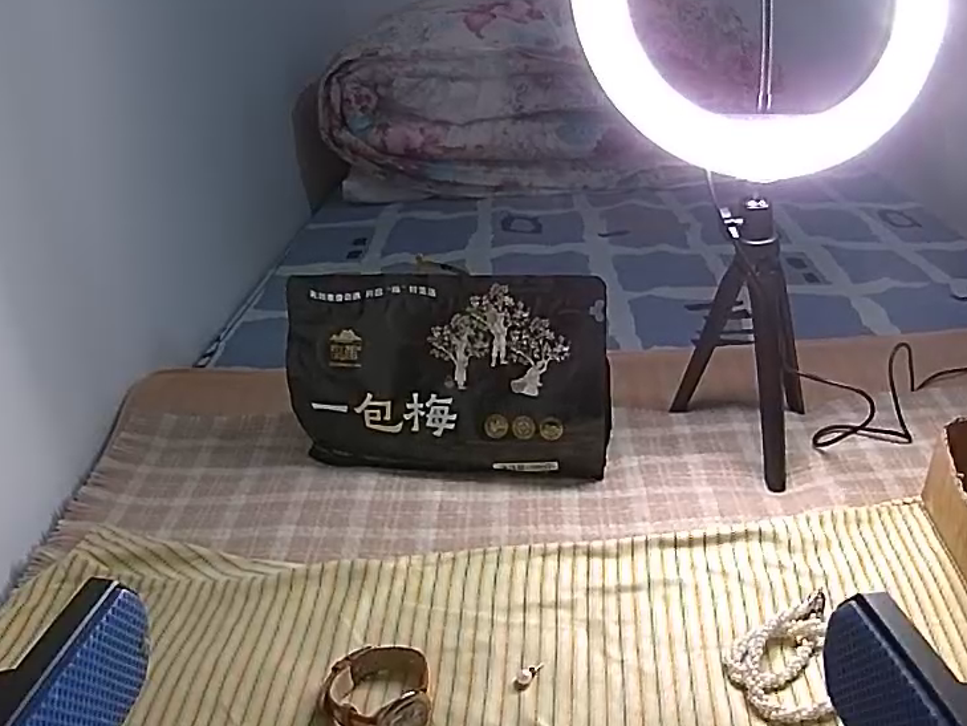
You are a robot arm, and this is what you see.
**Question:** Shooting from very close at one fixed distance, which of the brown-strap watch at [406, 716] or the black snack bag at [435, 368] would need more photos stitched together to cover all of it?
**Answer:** The black snack bag.

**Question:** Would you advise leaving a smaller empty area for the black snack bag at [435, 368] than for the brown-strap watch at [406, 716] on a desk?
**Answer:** No.

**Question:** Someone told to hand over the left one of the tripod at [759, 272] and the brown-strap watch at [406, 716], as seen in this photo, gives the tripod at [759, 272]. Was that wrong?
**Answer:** Yes.

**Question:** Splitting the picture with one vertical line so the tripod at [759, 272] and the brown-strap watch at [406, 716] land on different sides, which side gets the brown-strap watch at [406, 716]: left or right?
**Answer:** Left.

